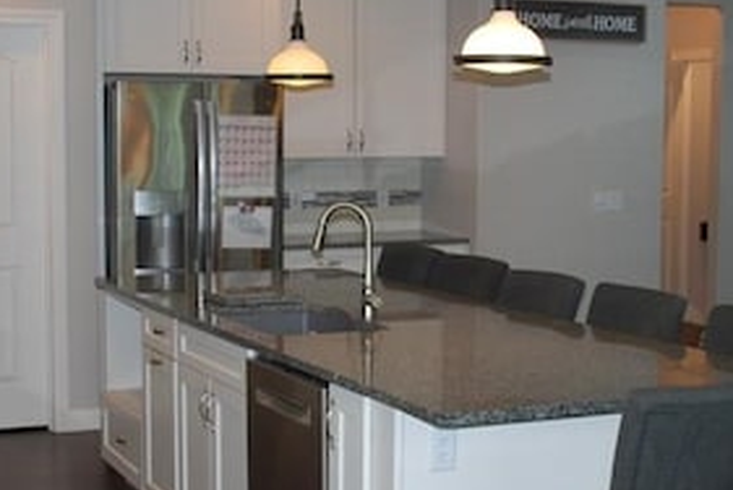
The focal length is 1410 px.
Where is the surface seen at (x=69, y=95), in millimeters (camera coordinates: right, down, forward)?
(-1468, -740, 6941)

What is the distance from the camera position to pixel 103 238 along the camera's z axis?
7074 millimetres

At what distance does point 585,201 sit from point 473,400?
17.0 ft

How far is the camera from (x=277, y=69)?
561 centimetres

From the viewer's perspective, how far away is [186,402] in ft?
15.9

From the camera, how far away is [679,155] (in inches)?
404

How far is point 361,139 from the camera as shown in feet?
26.2

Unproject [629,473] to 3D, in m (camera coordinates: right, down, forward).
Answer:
(0.54, 0.47, 2.89)

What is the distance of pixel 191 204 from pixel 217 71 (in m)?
0.75

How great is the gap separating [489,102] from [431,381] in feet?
15.2

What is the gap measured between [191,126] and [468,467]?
12.7 ft

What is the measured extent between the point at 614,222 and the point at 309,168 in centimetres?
186

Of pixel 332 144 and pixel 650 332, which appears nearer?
pixel 650 332

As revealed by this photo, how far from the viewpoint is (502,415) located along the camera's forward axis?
126 inches

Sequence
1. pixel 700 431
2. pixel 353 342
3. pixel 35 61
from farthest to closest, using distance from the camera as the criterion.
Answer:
pixel 35 61
pixel 353 342
pixel 700 431

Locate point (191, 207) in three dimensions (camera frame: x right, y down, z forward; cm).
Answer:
(-87, -19, 702)

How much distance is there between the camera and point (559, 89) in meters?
8.18

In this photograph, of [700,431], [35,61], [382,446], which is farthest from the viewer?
[35,61]

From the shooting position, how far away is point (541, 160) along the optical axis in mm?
8164

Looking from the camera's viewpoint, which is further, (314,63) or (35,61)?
(35,61)

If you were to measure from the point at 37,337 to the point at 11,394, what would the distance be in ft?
1.02

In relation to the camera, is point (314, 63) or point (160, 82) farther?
point (160, 82)

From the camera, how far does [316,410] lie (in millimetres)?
3763
